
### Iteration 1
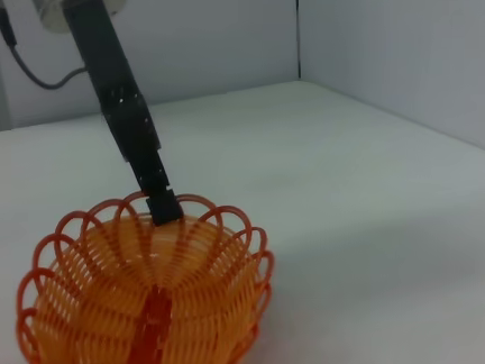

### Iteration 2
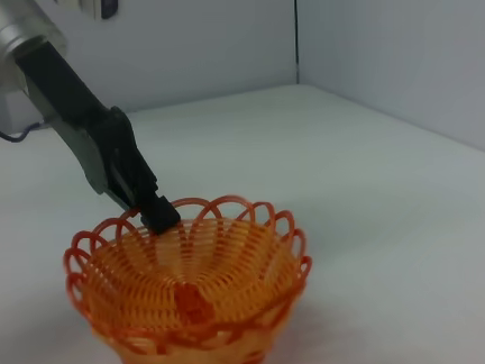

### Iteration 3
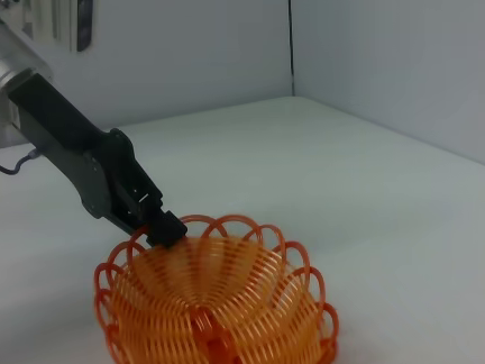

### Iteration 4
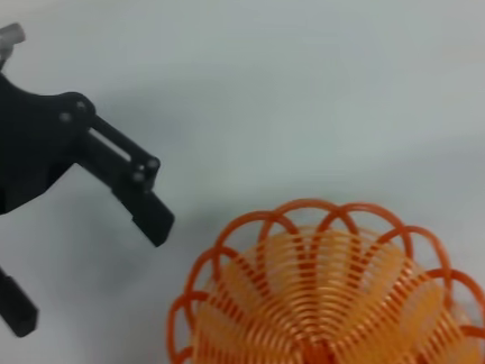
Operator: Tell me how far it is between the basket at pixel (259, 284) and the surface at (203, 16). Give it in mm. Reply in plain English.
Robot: About 273 mm.
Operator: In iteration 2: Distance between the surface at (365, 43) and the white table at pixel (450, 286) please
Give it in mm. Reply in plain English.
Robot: Around 428 mm.
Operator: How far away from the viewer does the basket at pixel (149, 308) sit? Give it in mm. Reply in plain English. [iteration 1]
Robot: The camera is 408 mm from the basket at pixel (149, 308).
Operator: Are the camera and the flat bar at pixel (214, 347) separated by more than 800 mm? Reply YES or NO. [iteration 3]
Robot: NO.
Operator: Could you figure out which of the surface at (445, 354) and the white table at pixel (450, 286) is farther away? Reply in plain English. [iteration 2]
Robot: The white table at pixel (450, 286), it's more distant.
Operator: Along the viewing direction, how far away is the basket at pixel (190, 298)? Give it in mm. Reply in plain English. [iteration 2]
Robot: Depth: 420 mm.
